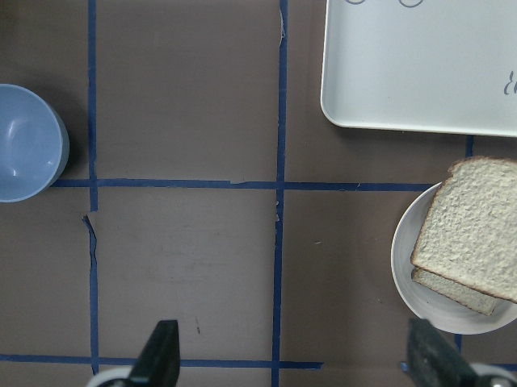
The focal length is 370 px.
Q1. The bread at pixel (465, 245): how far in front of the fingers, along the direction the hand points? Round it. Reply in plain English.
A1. About 11 inches along the axis.

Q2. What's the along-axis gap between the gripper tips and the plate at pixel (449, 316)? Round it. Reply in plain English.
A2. It's 12 inches.

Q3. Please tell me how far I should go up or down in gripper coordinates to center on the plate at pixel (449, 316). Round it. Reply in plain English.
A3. Shift 5 inches down.

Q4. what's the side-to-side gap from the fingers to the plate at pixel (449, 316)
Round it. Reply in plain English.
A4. About 9 inches right.

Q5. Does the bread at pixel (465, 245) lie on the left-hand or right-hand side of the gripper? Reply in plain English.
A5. For the bread at pixel (465, 245), it's right.

